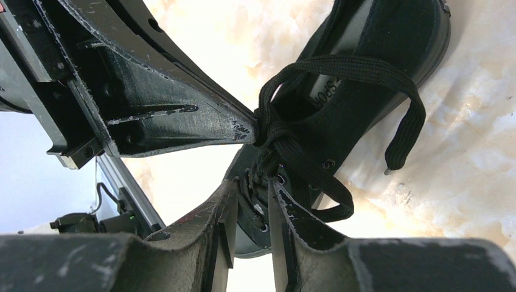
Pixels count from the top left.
Q1. How far ahead of your fingertips is the shoe at pixel [375, 50], counting only the way the gripper faces? Report lengths in inches. Number only.
A1. 1.2

Q2. Figure out whether the shoe at pixel [375, 50] lies left or right of the hand.
A2. right

